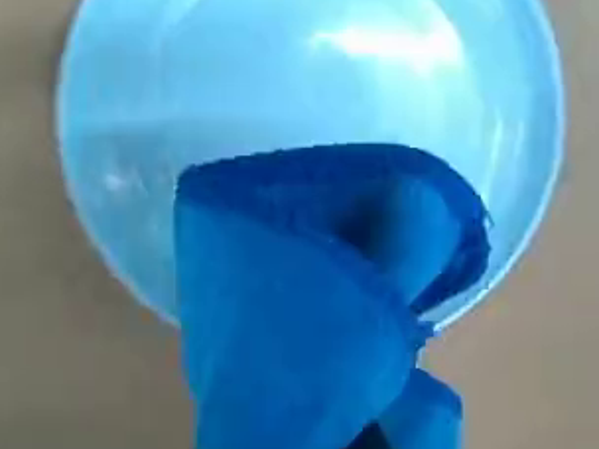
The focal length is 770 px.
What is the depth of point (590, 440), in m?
0.371
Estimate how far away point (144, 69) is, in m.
0.304
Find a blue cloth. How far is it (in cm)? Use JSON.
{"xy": [304, 373], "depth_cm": 12.5}
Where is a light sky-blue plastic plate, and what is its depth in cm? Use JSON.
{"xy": [300, 2], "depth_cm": 30.3}
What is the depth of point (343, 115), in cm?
31.6
